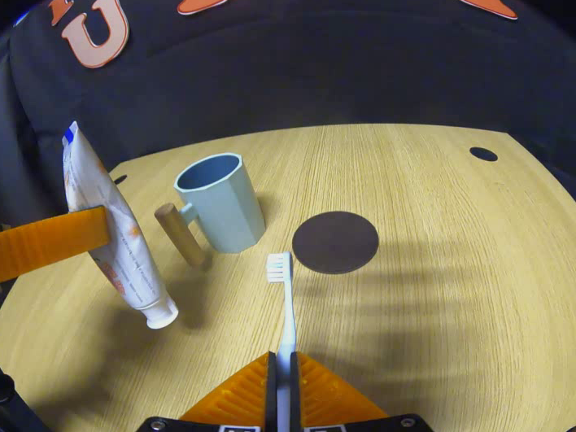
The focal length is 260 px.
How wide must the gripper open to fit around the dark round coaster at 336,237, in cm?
8.7 centimeters
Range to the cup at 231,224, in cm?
25.3 centimeters
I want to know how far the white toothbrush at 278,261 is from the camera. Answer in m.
0.163 meters
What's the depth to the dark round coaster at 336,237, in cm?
26.0 centimeters
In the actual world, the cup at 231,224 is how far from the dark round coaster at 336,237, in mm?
106 millimeters
